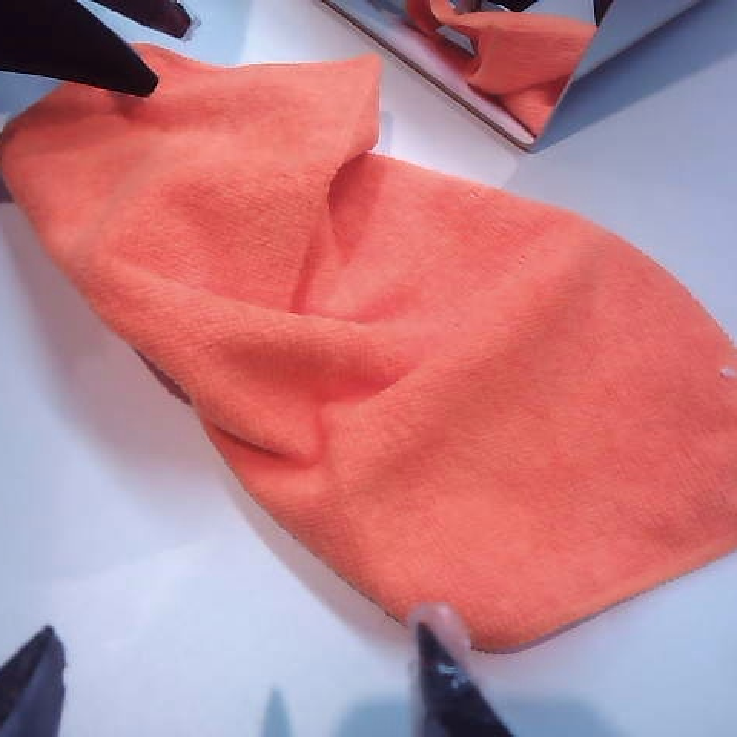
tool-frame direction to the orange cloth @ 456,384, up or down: Down.
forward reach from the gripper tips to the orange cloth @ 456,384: 11.8 cm.
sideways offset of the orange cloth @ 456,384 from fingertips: 5.2 cm to the right.
